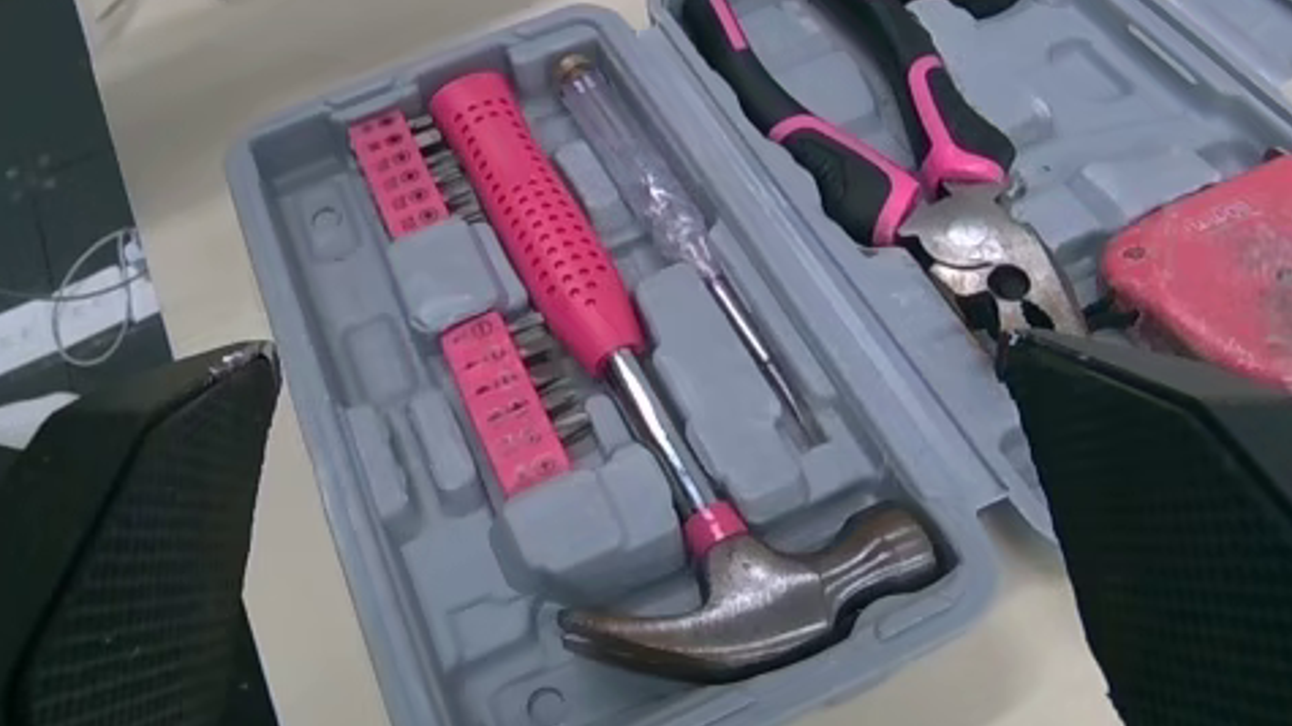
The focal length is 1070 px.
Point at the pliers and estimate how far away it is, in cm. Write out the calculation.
Pixel: (945, 213)
Endpoints: (825, 210), (967, 101)
Apparent size = √((967 − 825)² + (210 − 101)²) = 179 px
Physical size ≈ 4.6 cm
Distance = focal length × physical size ÷ apparent size = 1070 × 4.6 ÷ 179 = 27.5 cm
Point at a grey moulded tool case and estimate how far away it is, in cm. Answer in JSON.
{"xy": [1132, 93], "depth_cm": 27.9}
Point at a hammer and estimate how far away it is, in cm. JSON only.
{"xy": [776, 607], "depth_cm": 20.7}
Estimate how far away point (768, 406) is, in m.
0.24
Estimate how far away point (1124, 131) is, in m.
0.27
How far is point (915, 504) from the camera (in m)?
0.22
